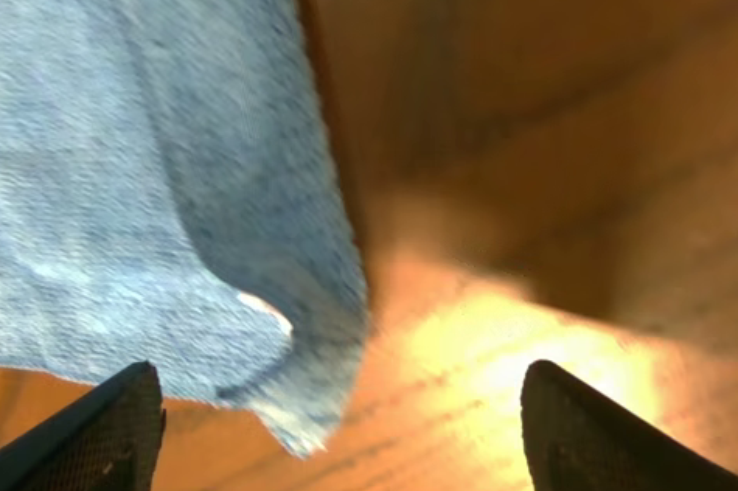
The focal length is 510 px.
- Tell me the along-axis distance from the gripper's tips to the blue cloth at (47,159).
- 7.4cm
- Give the lateral move that would center the gripper on the blue cloth at (47,159).
- left 8.9cm
